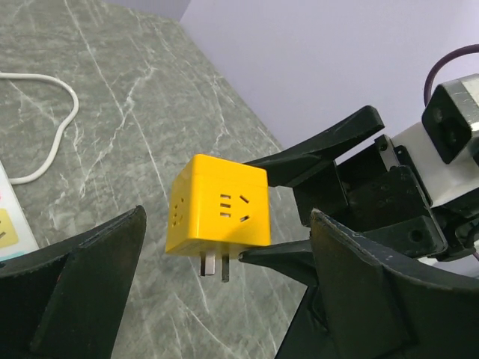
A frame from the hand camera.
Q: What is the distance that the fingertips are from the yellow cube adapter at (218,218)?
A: Approx. 3.5 centimeters.
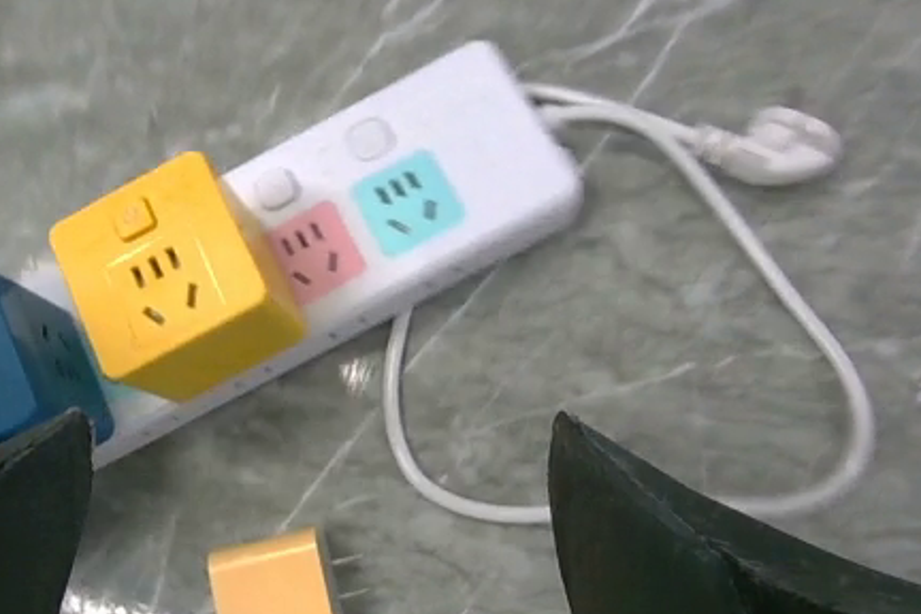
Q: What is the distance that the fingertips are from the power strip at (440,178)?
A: Approx. 19.0 centimeters.
